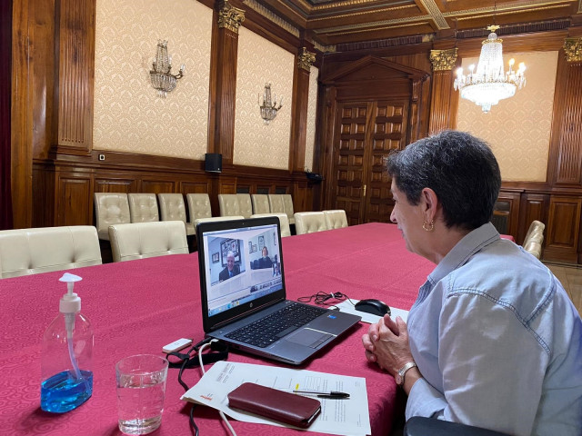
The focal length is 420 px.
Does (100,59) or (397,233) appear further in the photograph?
(100,59)

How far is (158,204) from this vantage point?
192 inches

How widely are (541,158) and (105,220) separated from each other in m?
6.25

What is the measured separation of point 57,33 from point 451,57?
5.67 meters

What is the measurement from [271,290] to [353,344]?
30 centimetres

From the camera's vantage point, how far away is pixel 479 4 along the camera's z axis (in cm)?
592

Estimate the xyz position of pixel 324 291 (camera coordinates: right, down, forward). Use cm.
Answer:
(13, 28, 158)

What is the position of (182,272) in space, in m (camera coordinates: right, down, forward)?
(-0.45, 0.22, 1.72)

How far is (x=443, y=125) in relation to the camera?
6.89 metres

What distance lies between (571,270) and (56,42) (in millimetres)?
6853

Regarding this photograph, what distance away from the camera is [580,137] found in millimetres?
6098

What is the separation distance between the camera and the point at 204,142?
5641mm

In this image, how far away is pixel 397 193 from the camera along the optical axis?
1019 mm

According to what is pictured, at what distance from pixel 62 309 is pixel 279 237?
2.32ft

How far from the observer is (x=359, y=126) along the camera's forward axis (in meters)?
7.72

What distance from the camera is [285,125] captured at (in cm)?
714

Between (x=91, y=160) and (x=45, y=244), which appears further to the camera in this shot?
(x=91, y=160)

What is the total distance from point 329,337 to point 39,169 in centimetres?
396

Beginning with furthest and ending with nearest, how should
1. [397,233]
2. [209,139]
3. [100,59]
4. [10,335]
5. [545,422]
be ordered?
[209,139] → [100,59] → [397,233] → [10,335] → [545,422]

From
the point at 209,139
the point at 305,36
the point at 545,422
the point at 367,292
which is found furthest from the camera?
the point at 305,36

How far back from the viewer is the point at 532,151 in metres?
6.50

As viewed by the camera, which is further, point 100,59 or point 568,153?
point 568,153

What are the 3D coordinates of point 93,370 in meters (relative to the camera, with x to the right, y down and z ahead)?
(-0.40, 0.31, 0.84)
